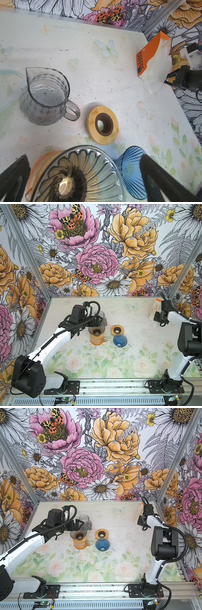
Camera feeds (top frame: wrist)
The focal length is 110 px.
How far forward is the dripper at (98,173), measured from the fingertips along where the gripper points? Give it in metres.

The along-axis distance from the fingertips to the dripper at (98,173) works out to 0.034 m.

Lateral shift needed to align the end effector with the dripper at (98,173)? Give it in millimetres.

Taken left-right from the claw, the dripper at (98,173) is located 20 mm to the right.

